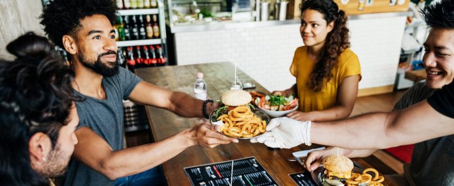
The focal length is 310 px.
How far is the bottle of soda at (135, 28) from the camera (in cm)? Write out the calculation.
Endpoints: (134, 15), (135, 39)
Actual span: about 33.0 cm
Span in pixels = sqrt((135 - 134)^2 + (39 - 15)^2) = 24 px
Distance from the camera = focal length * actual span / span in pixels = 310 * 33.0 / 24 = 426.2 cm
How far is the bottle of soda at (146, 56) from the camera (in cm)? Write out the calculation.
Endpoints: (143, 45), (148, 66)
Actual span: about 29.2 cm
Span in pixels = sqrt((148 - 143)^2 + (66 - 45)^2) = 22 px
Distance from the camera = focal length * actual span / span in pixels = 310 * 29.2 / 22 = 411.5 cm
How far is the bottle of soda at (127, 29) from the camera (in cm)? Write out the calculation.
Endpoints: (126, 15), (127, 40)
Actual span: about 33.1 cm
Span in pixels = sqrt((127 - 126)^2 + (40 - 15)^2) = 25 px
Distance from the camera = focal length * actual span / span in pixels = 310 * 33.1 / 25 = 410.4 cm
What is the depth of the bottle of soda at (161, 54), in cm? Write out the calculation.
Endpoints: (160, 44), (163, 65)
Actual span: about 29.0 cm
Span in pixels = sqrt((163 - 160)^2 + (65 - 44)^2) = 21 px
Distance from the camera = focal length * actual span / span in pixels = 310 * 29.0 / 21 = 428.1 cm
